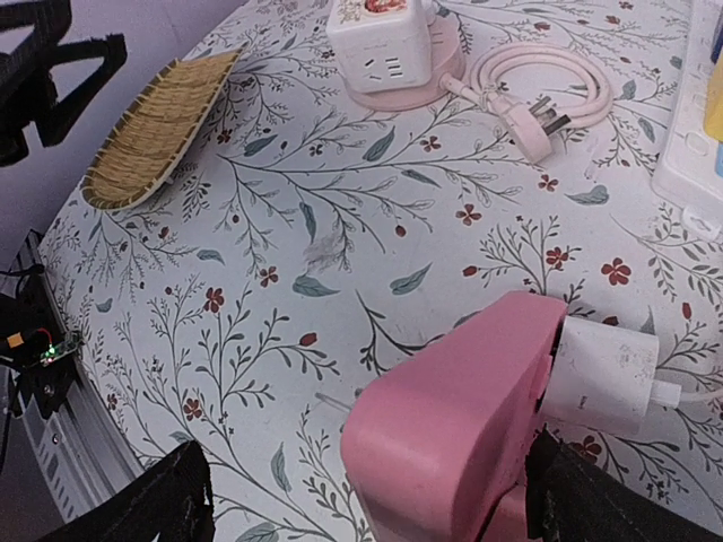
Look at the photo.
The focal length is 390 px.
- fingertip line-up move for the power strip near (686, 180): Right: 17.7 cm, up: 6.5 cm
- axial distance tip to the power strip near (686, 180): 9.9 cm
